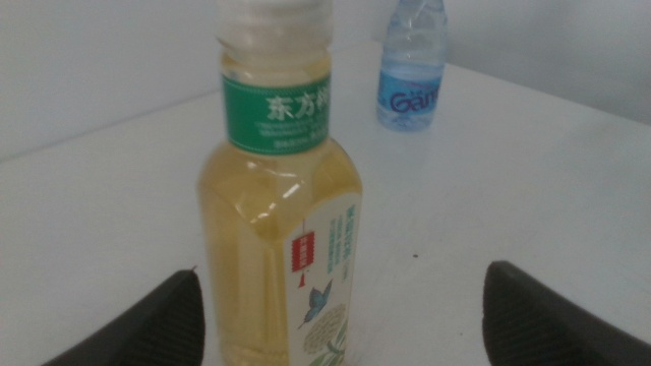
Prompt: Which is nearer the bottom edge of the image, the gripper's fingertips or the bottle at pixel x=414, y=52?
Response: The gripper's fingertips

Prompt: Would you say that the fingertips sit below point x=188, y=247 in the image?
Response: Yes

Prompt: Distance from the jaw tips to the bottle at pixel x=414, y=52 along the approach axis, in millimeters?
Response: ~346 mm

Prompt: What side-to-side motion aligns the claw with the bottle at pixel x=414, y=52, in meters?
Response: Right 0.080 m

